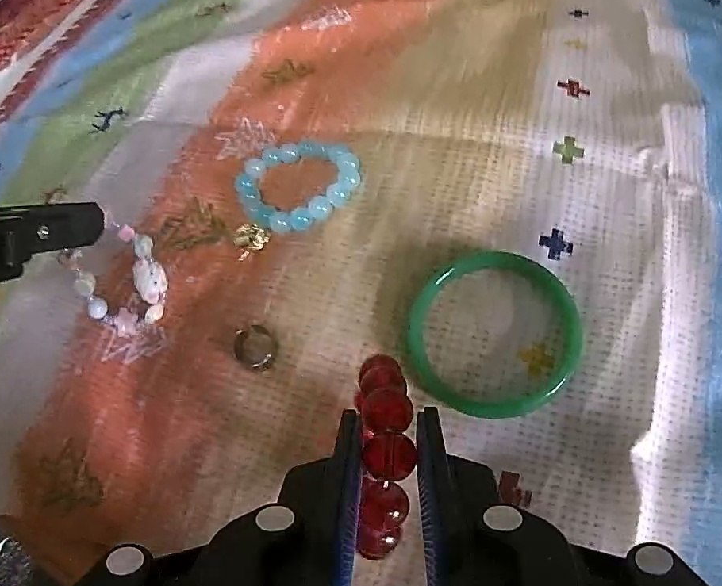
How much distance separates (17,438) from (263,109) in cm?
25.2

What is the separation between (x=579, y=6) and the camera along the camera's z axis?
12.21 inches

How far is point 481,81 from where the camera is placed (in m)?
0.275

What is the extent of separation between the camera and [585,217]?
0.716ft

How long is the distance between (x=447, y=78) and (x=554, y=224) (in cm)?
12.7

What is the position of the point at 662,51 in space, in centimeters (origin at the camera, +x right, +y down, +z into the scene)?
(21.0, -17.6, 26.7)

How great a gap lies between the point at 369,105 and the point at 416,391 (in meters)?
0.179

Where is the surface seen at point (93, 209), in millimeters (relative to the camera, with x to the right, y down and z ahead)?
(-117, -37, 187)

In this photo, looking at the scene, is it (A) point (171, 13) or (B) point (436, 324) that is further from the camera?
(A) point (171, 13)

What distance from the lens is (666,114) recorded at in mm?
235

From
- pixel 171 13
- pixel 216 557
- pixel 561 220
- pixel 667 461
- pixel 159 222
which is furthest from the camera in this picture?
pixel 171 13

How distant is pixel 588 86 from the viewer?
0.258 metres

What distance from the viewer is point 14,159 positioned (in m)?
0.351

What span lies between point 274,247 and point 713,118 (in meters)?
0.275

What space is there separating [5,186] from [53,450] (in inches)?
10.36

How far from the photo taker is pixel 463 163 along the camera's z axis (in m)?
0.245

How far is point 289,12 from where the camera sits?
36.5 cm

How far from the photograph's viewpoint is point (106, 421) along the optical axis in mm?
212

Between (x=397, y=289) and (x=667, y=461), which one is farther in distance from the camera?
(x=397, y=289)

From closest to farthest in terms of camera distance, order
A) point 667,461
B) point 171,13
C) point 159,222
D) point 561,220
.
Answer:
point 667,461 → point 561,220 → point 159,222 → point 171,13

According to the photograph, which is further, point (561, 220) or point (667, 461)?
point (561, 220)

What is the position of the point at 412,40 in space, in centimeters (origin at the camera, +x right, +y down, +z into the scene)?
(3.4, -18.1, 31.4)

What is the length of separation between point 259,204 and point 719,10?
442 millimetres
